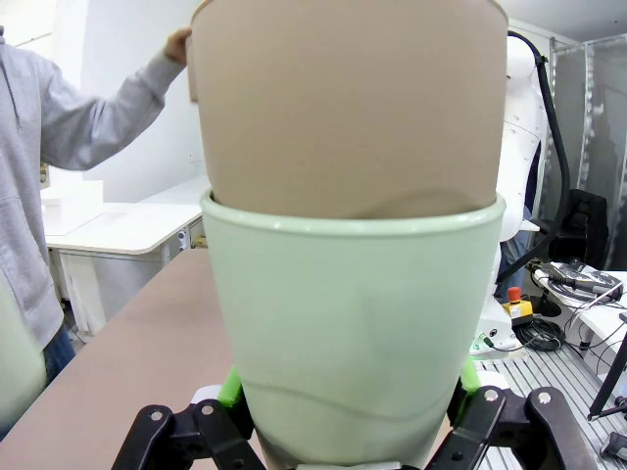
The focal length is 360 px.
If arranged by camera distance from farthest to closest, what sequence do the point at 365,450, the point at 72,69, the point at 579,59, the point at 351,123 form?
the point at 579,59 > the point at 72,69 > the point at 365,450 > the point at 351,123

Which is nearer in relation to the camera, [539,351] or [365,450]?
[365,450]

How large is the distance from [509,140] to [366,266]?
0.735m

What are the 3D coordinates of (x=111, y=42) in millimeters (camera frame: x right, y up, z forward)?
(-1194, 1175, 1623)

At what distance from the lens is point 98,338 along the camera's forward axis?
538 mm

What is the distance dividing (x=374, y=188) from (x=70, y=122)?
0.647 metres

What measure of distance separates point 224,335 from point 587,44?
4245mm

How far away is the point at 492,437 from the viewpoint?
0.082 metres

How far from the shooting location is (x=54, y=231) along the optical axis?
1.091m

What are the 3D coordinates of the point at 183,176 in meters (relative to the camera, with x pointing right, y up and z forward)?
(-1.196, 0.600, 3.090)

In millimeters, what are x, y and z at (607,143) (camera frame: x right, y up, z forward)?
(2838, 954, 2505)

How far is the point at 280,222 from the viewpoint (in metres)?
0.068

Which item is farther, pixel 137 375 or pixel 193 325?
pixel 193 325

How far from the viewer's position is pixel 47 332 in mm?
502

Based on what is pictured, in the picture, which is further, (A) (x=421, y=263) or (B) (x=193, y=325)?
(B) (x=193, y=325)

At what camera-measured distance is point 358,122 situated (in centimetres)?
6.2

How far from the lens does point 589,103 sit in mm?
2684

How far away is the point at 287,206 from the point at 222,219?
0.048 ft

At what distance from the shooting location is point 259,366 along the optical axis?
3.39 inches

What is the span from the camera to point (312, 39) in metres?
0.057

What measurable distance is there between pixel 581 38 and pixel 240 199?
4656 mm

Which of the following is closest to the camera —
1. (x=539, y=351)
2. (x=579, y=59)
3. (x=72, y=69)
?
(x=539, y=351)

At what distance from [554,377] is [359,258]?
87.5cm
